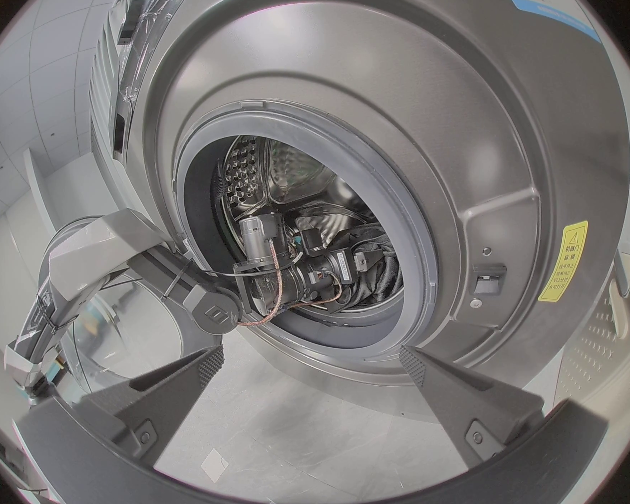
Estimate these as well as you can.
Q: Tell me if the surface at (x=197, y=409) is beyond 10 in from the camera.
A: yes
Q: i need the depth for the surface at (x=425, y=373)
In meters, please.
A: about 0.069 m
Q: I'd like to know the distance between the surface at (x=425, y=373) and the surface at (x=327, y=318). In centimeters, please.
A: about 25.2 cm
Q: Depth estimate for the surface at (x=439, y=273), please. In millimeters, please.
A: about 106 mm
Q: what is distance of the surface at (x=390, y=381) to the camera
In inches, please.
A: about 8.9 in
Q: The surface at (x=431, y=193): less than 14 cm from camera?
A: yes
